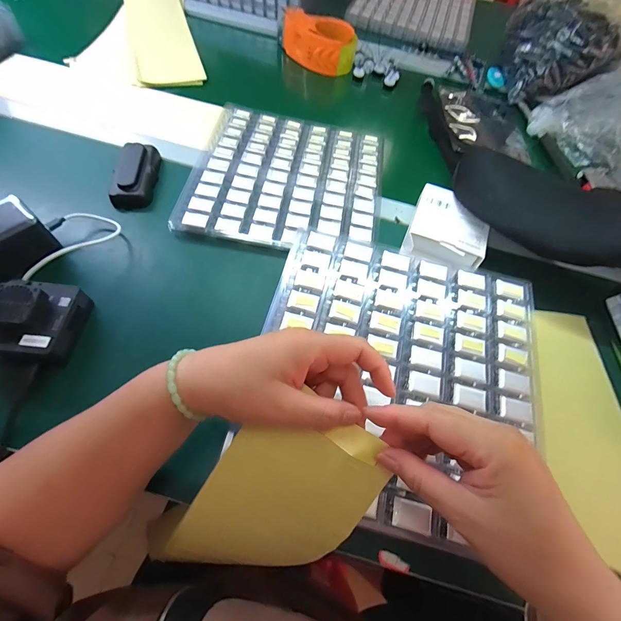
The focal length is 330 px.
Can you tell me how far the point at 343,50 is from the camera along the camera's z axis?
24.43 inches

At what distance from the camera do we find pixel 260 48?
2.495 ft

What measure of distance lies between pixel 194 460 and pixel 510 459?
10.45 inches

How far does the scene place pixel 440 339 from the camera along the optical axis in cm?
32.6

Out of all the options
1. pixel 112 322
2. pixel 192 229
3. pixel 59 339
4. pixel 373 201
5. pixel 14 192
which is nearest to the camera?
pixel 59 339

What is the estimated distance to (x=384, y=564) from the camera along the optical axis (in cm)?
28.6

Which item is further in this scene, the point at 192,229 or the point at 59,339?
the point at 192,229

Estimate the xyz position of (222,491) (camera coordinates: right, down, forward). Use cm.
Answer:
(-6.7, 13.9, 25.2)

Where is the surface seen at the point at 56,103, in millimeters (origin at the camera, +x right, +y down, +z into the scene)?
(-448, -366, 581)

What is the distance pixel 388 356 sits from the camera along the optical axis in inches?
12.31

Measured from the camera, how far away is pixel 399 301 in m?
0.34

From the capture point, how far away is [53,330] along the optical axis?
322 millimetres

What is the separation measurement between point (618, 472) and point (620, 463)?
11mm

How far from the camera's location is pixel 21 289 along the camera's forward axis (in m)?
0.33

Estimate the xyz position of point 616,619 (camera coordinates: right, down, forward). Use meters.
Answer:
(0.149, 0.151, 0.160)

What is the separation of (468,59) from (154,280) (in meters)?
0.75

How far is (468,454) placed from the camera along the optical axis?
0.615 ft

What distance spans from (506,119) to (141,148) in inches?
26.10

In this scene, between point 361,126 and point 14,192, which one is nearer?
point 14,192

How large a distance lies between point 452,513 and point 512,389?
0.535ft

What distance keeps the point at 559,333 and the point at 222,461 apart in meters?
0.45

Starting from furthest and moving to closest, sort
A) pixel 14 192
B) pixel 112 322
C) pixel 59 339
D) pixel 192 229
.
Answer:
1. pixel 14 192
2. pixel 192 229
3. pixel 112 322
4. pixel 59 339
